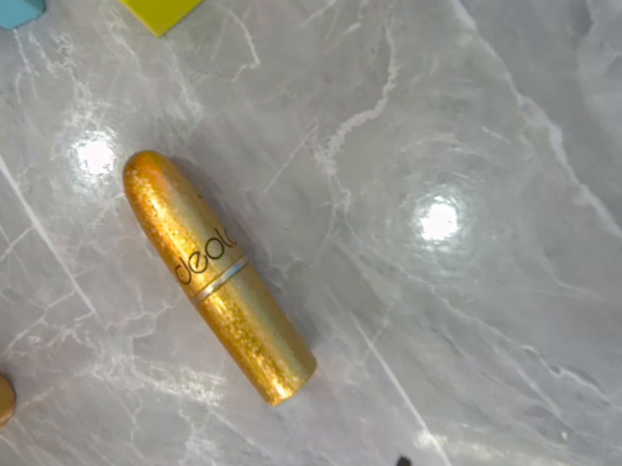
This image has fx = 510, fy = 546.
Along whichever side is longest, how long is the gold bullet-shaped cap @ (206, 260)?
About 74 millimetres
